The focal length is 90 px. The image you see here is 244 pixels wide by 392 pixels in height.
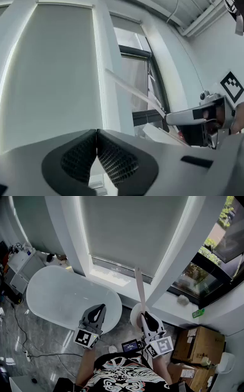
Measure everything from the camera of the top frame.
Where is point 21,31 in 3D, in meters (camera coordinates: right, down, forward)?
(-0.960, -0.656, 0.449)

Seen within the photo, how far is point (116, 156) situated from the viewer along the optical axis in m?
0.080

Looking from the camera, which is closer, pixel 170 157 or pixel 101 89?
pixel 170 157

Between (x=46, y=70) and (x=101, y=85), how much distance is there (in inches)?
18.46

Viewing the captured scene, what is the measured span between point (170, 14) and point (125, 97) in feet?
6.562

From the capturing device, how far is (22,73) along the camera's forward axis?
457mm

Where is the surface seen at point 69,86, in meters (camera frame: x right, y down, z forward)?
(-0.397, -0.083, 0.640)

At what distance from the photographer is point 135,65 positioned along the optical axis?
1326 mm

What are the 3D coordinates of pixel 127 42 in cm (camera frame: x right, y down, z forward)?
(10.7, -81.1, 127.8)

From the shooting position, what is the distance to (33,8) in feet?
1.684

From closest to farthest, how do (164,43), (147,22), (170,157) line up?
1. (170,157)
2. (164,43)
3. (147,22)

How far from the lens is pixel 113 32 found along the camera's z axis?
732 mm

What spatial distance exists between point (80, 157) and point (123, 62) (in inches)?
50.35

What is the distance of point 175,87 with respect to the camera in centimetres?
112.1

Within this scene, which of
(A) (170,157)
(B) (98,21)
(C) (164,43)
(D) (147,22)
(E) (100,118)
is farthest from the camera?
(D) (147,22)

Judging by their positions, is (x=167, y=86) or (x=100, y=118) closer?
(x=100, y=118)

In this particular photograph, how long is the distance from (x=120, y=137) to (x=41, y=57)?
2.901 feet

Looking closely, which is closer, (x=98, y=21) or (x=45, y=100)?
(x=45, y=100)

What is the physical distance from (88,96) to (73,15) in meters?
1.034

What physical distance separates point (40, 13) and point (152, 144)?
1472 mm

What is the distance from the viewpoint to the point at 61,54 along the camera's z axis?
0.643 metres

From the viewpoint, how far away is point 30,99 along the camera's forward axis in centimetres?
47.4

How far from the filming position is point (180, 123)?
17.7 cm
